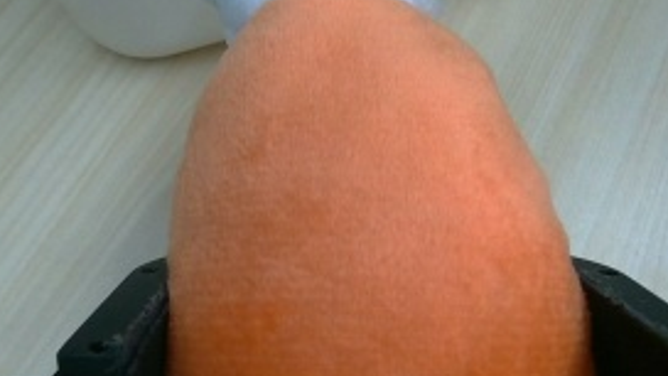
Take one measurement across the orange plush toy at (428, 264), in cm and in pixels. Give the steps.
Physical size ~ 6.0 cm
Edges: (170, 264), (570, 264)
Size in the image = 570 - 170 = 400 px
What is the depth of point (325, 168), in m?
0.073
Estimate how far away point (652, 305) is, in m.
0.077
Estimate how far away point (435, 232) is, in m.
0.070
